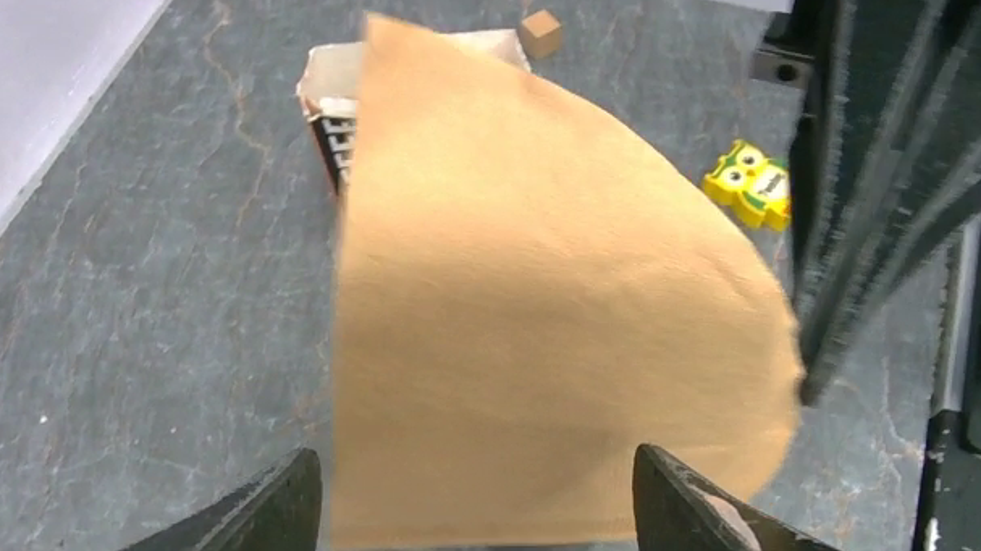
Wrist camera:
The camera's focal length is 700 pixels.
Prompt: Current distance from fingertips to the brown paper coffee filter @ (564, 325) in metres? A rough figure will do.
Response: about 0.04 metres

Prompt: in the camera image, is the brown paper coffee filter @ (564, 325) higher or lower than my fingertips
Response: higher

